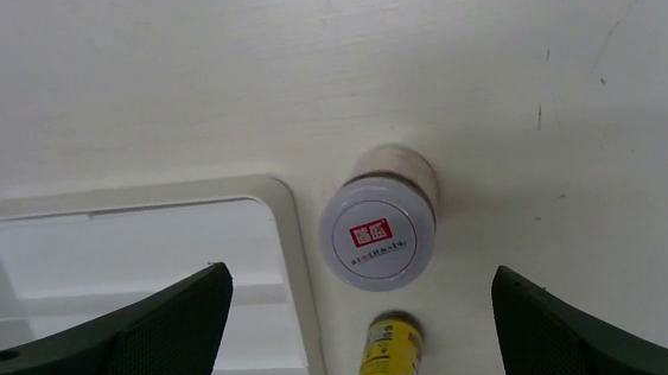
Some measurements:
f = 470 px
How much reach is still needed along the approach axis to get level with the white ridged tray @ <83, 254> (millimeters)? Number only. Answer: 132
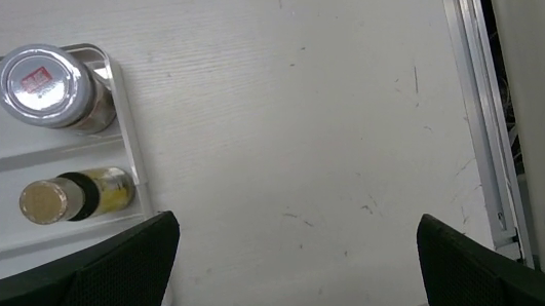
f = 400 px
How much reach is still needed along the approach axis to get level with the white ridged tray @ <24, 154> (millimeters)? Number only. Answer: 173
